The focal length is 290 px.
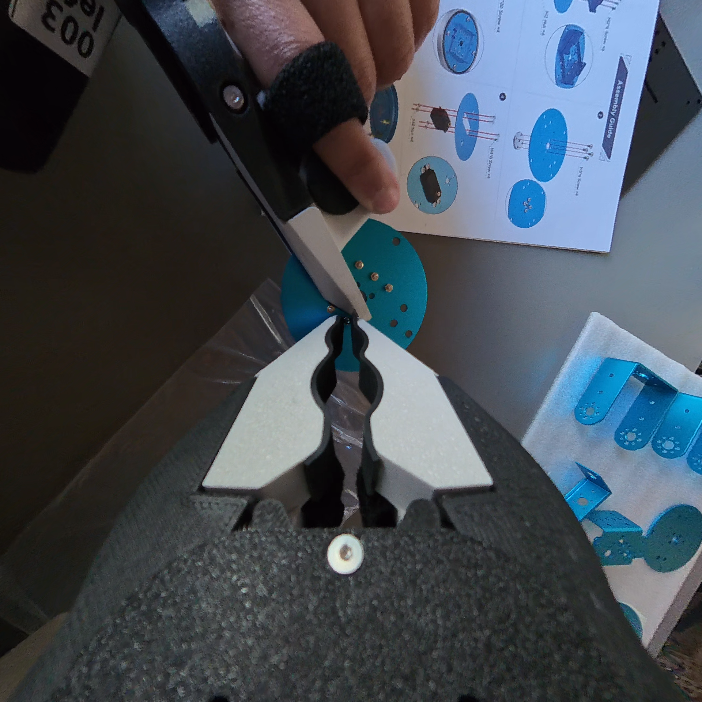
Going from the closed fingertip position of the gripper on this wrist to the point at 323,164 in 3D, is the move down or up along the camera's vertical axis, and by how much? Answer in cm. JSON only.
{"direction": "up", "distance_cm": 6.1}

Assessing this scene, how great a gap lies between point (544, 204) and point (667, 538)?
1.220ft

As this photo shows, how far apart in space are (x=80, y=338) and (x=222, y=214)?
0.403 feet

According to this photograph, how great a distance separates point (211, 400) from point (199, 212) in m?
0.128

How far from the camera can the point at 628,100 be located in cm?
23.4

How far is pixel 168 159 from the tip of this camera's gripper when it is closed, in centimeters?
16.0

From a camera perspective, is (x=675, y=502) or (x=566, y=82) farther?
(x=675, y=502)

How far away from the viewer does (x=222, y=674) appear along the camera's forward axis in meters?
0.038

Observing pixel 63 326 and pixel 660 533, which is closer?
pixel 63 326

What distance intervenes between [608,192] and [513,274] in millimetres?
105

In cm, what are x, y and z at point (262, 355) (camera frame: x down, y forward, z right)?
(0.3, 21.5, -6.4)

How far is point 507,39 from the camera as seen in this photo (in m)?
0.210

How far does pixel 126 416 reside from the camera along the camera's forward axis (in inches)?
8.04

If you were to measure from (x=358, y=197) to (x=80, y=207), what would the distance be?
0.182 m

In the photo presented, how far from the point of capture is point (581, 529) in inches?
2.23

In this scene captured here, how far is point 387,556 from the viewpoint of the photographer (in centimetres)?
4.9

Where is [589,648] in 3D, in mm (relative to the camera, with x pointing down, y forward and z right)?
(40, 40, 32)

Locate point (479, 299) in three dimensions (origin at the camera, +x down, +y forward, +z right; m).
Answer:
(-0.042, 0.240, 0.105)

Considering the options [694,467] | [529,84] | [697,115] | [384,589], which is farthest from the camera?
[694,467]

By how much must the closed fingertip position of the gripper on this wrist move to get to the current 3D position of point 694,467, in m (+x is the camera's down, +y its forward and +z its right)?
(0.132, 0.143, 0.346)

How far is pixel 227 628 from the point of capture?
0.137 feet

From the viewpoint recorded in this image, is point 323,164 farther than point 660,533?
No

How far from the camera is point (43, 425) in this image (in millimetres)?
196

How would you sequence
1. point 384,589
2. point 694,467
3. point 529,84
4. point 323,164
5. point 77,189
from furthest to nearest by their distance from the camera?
1. point 694,467
2. point 529,84
3. point 77,189
4. point 323,164
5. point 384,589

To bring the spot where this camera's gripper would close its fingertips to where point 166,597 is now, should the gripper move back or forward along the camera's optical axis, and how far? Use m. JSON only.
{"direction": "back", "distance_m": 0.108}

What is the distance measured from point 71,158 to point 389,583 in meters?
0.266

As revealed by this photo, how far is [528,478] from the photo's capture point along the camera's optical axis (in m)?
0.065
